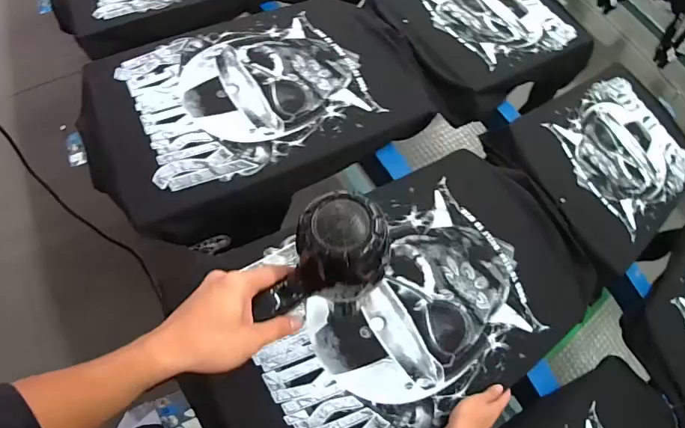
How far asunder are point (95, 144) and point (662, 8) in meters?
2.94

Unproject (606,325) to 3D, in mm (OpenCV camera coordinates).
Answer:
(1202, 553, 1803)

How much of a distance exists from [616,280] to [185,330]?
34.06 inches

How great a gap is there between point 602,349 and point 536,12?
133.8 centimetres

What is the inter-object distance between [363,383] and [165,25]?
2.839 feet

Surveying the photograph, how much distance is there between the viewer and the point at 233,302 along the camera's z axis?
367mm

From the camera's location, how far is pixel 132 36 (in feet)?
2.98

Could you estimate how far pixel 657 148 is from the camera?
1.01m

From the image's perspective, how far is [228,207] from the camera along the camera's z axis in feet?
2.46

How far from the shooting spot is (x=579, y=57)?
1217 millimetres

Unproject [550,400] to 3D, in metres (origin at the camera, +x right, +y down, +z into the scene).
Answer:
(0.371, 0.338, 0.706)

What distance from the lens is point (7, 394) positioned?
0.31m

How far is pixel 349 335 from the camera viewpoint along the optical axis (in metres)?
0.66

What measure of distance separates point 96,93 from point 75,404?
68.1 cm

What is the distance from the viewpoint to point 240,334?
0.36m

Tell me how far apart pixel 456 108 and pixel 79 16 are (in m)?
0.89

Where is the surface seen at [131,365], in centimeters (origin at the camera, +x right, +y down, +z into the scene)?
(-15.7, 12.6, 32.1)

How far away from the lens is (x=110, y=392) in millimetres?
306
